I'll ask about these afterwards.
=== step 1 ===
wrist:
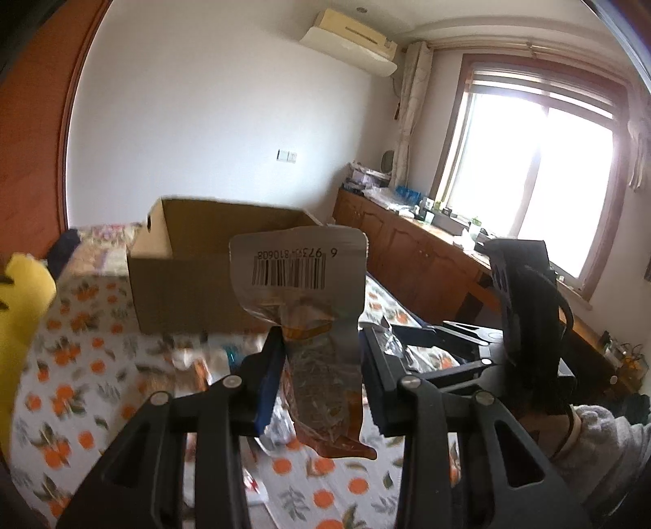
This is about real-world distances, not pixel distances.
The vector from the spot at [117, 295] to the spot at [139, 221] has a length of 1.80 m.
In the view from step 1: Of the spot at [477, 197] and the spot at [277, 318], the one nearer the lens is the spot at [277, 318].
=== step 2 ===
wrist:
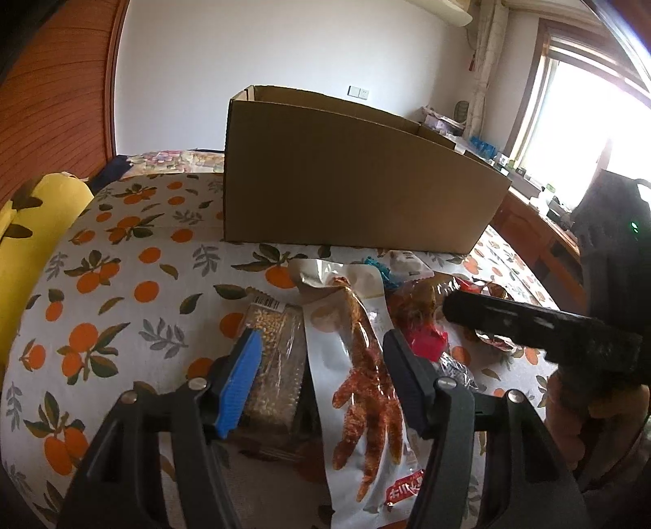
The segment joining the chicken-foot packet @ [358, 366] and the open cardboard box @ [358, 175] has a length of 0.14 m.
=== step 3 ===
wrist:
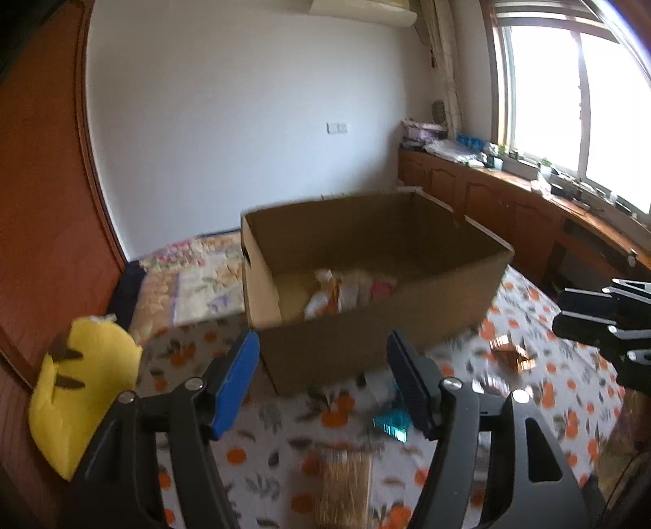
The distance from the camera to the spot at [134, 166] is 1.35 m.
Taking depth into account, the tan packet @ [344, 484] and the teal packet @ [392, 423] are 0.08 m apart.
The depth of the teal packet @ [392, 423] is 0.21 m.
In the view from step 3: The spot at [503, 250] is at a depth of 0.25 m.
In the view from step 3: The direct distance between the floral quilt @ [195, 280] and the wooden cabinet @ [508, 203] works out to 1.65 m.
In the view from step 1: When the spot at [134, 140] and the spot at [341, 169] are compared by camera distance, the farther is the spot at [341, 169].
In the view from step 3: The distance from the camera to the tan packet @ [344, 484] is 0.15 m.
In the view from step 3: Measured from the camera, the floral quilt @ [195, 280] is 0.84 m away.
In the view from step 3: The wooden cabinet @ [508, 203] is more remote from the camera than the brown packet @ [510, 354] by 0.89 m.
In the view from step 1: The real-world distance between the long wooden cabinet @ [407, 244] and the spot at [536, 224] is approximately 0.98 m.
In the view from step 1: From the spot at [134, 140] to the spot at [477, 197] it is 2.68 m.
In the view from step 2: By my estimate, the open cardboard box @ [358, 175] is 0.19 m from the camera.
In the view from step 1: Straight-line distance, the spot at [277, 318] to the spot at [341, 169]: 2.34 m.
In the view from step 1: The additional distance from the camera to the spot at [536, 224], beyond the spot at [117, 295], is 0.93 m.
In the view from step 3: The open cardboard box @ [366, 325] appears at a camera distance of 0.20 m.
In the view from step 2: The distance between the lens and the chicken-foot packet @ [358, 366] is 0.13 m.
